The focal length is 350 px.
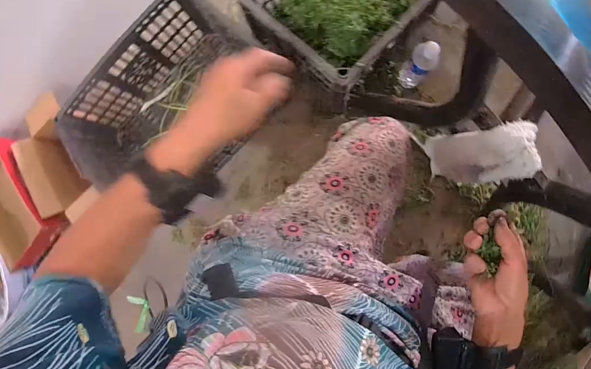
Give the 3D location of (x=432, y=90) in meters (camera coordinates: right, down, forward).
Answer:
(0.396, -0.256, 0.919)

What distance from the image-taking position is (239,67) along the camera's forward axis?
312 millimetres

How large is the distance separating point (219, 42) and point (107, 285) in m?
0.876

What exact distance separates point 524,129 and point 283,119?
0.613m

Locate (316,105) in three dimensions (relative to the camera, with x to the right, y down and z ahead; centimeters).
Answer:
(5.9, -21.7, 95.5)

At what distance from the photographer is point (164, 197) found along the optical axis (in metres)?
0.293

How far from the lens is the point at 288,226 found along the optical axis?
401 mm

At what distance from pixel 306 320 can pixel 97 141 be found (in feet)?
2.789

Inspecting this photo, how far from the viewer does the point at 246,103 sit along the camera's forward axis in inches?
11.87

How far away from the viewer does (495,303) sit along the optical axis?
0.307 m

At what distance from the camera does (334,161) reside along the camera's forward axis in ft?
1.534

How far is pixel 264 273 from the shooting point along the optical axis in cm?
36.5

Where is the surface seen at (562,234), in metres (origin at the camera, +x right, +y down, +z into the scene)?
(0.877, 0.199, 0.890)

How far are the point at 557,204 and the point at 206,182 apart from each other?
1.775 ft

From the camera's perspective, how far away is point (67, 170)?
2.964 feet

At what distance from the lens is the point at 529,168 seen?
463 millimetres
